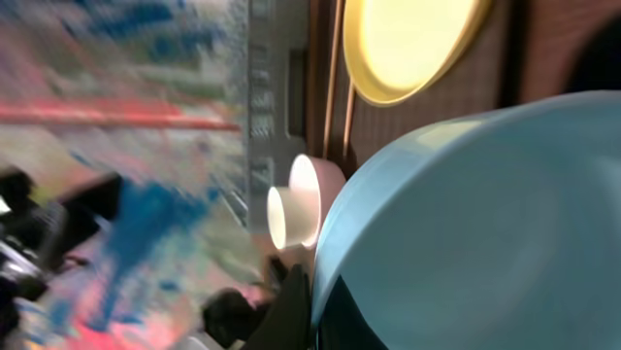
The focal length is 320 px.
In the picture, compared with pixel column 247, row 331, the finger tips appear higher.
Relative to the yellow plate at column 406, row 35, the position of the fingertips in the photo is lower.
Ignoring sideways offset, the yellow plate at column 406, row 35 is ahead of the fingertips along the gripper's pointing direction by 23cm.
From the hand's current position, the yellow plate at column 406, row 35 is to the right.
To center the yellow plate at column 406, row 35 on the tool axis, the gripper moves 9cm right and 7cm up.
